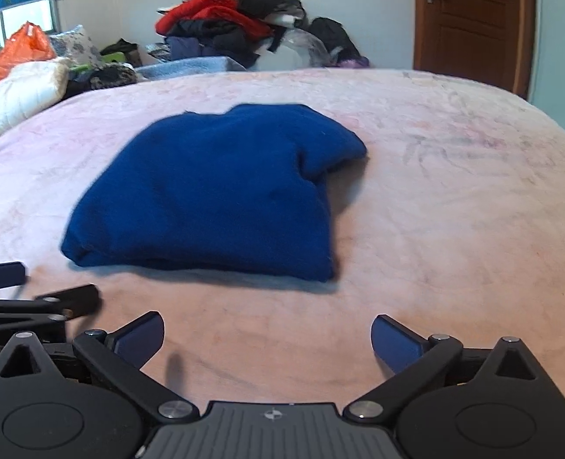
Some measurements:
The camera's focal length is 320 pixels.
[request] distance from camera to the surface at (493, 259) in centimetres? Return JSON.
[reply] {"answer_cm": 18.8}
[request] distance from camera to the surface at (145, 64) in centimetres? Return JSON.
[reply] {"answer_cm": 244.2}
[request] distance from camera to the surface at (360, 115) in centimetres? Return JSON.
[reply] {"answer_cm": 41.8}
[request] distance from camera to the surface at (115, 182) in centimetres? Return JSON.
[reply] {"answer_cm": 22.8}
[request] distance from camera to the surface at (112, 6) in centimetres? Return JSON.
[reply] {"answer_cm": 209.7}
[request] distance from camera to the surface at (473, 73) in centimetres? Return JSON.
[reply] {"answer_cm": 190.2}
